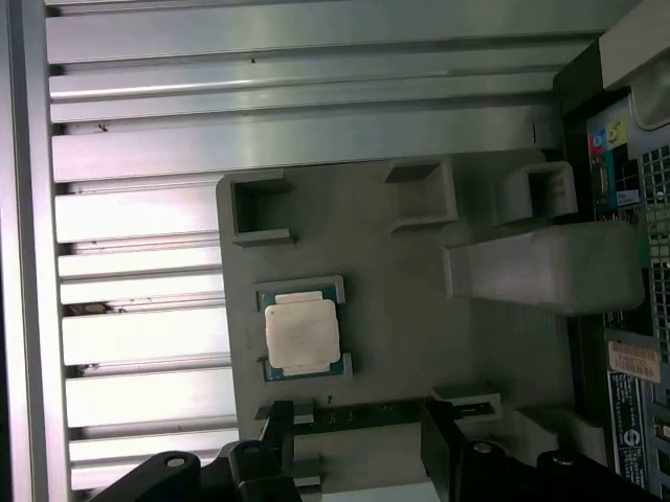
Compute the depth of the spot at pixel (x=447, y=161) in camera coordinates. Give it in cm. ~23.0 cm
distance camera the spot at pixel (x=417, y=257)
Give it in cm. ~26.6 cm
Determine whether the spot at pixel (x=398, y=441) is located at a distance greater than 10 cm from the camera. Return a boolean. true
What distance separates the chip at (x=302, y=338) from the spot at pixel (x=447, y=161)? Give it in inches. ~5.2 in
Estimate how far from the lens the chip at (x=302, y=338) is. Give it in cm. ~24.8 cm
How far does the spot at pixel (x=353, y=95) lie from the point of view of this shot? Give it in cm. ~27.6 cm
